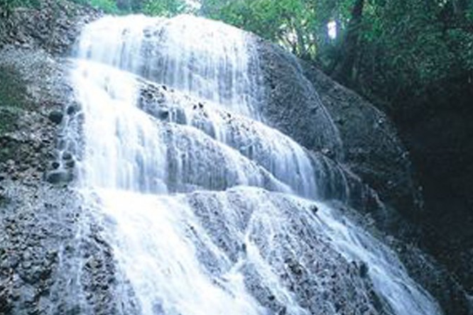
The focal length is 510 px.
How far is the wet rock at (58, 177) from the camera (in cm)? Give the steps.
Edge pixels: (45, 177), (72, 176)
True span ≈ 33.3 cm
Span in pixels = √((72 - 45)² + (177 - 176)²) = 27 px
Distance from the camera = focal length × true span / span in pixels = 510 × 33.3 / 27 = 629.0 cm
